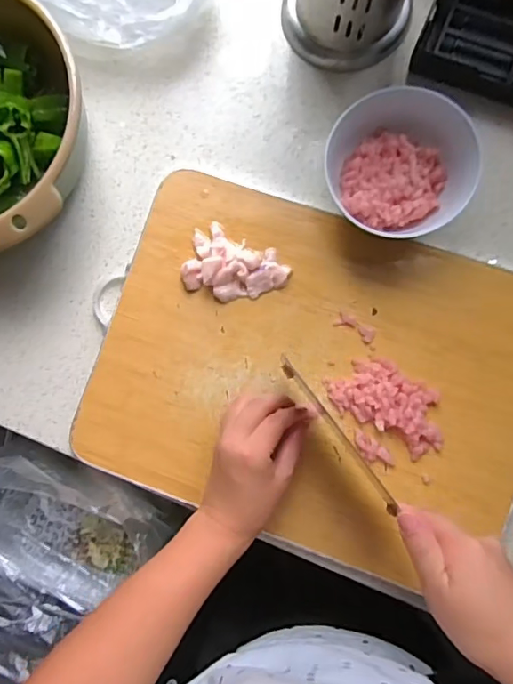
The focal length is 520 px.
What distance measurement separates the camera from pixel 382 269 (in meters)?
0.488

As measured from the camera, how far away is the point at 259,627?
47.3 centimetres

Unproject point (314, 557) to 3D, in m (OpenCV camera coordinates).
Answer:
(0.050, 0.194, 0.467)

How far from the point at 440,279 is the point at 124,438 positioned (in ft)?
1.074

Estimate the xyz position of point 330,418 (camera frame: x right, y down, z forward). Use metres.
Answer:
(0.065, 0.070, 0.477)

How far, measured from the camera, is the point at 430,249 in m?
0.485

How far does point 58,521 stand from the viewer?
584mm

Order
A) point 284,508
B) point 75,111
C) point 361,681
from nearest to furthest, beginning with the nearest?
point 361,681, point 75,111, point 284,508

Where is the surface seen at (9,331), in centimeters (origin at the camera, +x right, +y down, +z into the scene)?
(-25.5, -1.1, 50.9)

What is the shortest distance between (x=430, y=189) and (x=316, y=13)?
187 mm

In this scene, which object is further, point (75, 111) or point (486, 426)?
point (486, 426)

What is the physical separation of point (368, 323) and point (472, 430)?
0.435 feet

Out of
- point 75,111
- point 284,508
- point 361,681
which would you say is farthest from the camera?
point 284,508

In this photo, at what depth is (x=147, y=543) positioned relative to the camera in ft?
1.414

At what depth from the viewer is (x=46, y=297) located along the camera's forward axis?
509mm

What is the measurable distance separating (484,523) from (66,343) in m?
0.419

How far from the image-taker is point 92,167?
51.0cm

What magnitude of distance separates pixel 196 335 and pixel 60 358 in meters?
0.141

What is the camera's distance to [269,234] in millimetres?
494

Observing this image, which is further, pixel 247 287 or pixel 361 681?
pixel 247 287

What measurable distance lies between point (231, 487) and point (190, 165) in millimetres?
310

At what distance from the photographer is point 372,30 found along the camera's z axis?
0.485 m

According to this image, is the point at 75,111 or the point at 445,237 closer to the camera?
the point at 75,111
